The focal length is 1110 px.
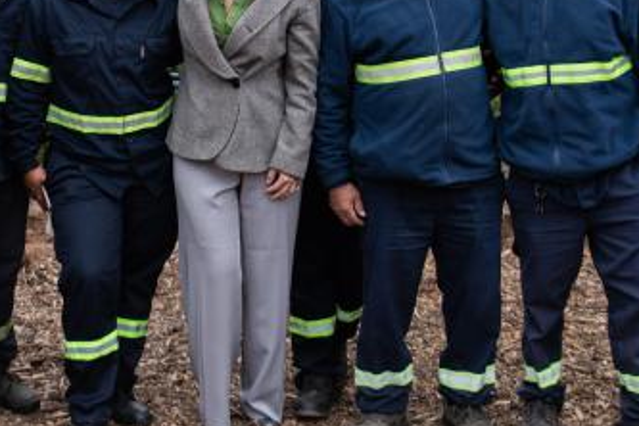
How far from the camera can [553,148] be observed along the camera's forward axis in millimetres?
4321

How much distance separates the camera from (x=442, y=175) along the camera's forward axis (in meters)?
4.33

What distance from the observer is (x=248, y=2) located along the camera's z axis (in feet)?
14.2

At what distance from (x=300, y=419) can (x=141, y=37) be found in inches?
69.7

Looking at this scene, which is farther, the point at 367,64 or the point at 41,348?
the point at 41,348

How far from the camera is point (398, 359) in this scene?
464 centimetres

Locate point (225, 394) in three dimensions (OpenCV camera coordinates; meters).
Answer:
(-0.39, 0.74, 4.62)

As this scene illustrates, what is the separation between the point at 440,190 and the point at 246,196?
765 millimetres

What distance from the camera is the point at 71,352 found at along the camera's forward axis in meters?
4.47

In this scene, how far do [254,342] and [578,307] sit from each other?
2.70 meters

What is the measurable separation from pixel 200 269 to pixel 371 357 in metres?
0.79

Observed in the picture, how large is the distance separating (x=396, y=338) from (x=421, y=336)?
1.49m

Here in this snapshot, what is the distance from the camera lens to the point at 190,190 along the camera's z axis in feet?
14.4

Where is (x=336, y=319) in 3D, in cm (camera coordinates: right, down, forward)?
(7, 47, 507)

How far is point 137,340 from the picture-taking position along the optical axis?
467cm

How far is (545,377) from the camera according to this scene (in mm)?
4684

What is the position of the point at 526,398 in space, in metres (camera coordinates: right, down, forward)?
(0.83, 0.75, 4.74)

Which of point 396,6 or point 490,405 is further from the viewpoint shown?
point 490,405

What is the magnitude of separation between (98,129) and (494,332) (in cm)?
179

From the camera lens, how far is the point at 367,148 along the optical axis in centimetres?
439

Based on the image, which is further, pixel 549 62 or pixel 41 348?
pixel 41 348
